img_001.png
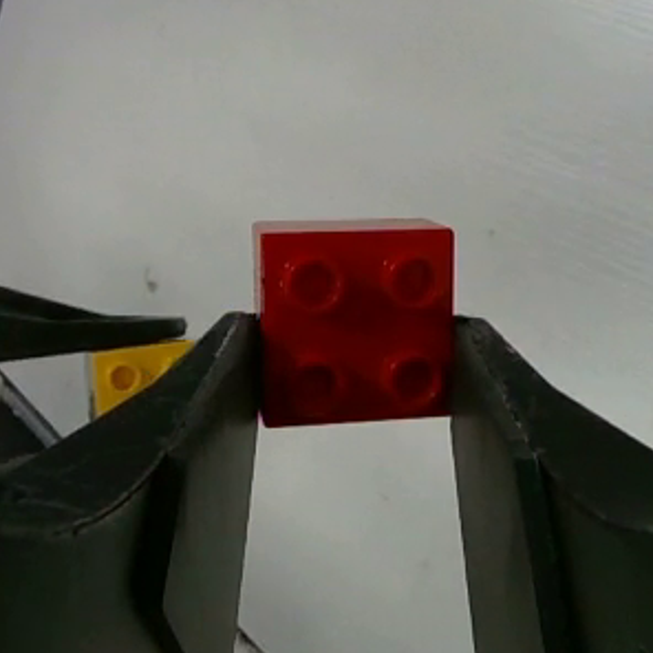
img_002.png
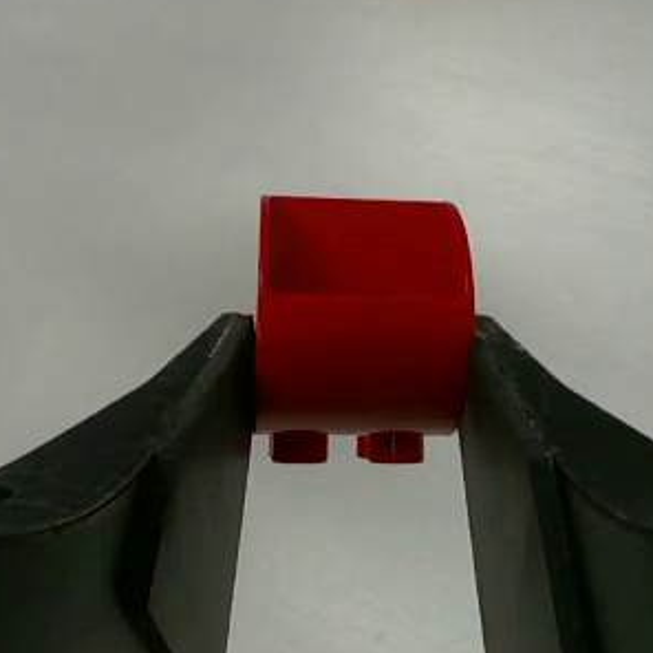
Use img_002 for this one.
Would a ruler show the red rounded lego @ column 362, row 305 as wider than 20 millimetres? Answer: Yes.
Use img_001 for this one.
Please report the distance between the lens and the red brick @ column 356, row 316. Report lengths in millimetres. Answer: 139
